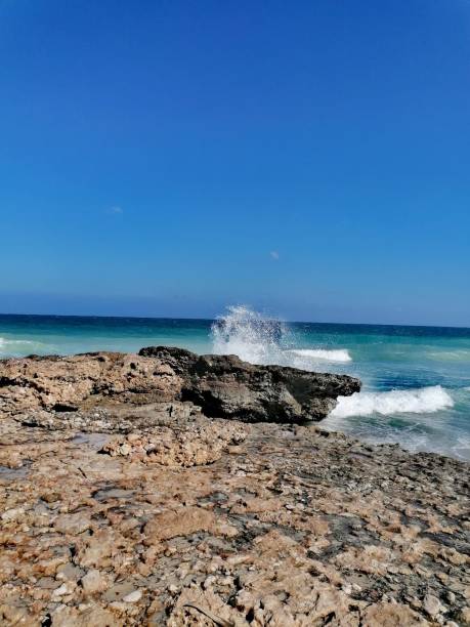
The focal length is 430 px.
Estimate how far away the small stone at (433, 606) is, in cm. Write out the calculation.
Edge pixels: (424, 596), (440, 613)
True size: about 14.6 cm
Size in pixels = sqrt((440 - 424)^2 + (613 - 596)^2) = 23 px
Depth = focal length * true size / size in pixels = 430 * 14.6 / 23 = 273.0 cm
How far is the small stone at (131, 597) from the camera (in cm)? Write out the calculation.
Edge pixels: (124, 602), (142, 591)
True size: about 12.2 cm
Size in pixels = sqrt((142 - 124)^2 + (602 - 591)^2) = 21 px
Depth = focal length * true size / size in pixels = 430 * 12.2 / 21 = 249.8 cm
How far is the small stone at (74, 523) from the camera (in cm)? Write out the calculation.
Edge pixels: (53, 526), (90, 522)
True size: about 29.4 cm
Size in pixels = sqrt((90 - 53)^2 + (526 - 522)^2) = 37 px
Depth = focal length * true size / size in pixels = 430 * 29.4 / 37 = 341.7 cm
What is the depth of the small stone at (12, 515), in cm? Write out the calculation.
Edge pixels: (0, 518), (24, 512)
True size: about 19.9 cm
Size in pixels = sqrt((24 - 0)^2 + (518 - 512)^2) = 25 px
Depth = focal length * true size / size in pixels = 430 * 19.9 / 25 = 342.3 cm
